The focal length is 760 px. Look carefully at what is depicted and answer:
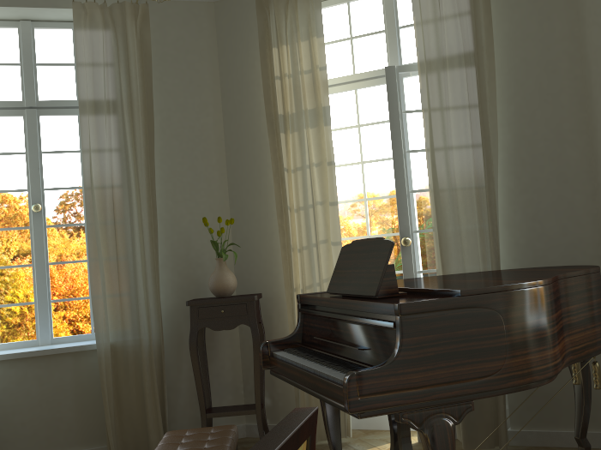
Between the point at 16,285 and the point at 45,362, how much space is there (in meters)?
0.68

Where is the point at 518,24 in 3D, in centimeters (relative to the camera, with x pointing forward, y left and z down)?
(500, -146, -135)

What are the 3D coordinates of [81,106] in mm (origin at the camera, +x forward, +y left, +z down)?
(5682, 1609, -871)

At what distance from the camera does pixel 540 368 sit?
10.6ft

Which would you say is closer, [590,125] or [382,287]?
[382,287]

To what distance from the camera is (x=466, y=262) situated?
5.01 metres

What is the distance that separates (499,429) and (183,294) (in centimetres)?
257

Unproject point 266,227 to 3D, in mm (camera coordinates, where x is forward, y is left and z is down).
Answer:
(5959, 265, 19)

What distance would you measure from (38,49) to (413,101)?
3.00m

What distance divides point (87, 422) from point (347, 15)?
366 cm

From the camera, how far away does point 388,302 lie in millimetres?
3222

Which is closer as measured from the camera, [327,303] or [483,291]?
[483,291]

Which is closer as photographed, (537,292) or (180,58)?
(537,292)

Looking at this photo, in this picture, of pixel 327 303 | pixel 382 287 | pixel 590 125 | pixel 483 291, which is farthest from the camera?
pixel 590 125

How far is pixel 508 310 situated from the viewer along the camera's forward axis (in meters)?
3.18

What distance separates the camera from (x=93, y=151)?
5.76 meters

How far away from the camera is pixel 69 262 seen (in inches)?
239

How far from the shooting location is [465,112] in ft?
16.5

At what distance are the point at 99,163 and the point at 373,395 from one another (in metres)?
3.46

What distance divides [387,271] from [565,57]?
2.33 meters

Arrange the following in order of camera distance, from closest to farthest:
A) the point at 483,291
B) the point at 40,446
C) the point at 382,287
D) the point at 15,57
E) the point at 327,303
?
the point at 483,291 → the point at 382,287 → the point at 327,303 → the point at 40,446 → the point at 15,57

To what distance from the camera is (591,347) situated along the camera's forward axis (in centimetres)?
384

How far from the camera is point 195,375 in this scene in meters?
5.59
